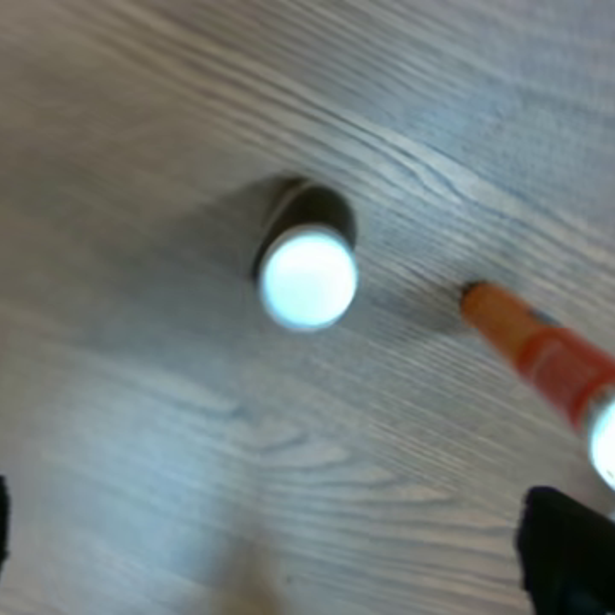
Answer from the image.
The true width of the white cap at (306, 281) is 30 mm.
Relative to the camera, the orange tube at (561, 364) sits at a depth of 191 mm.
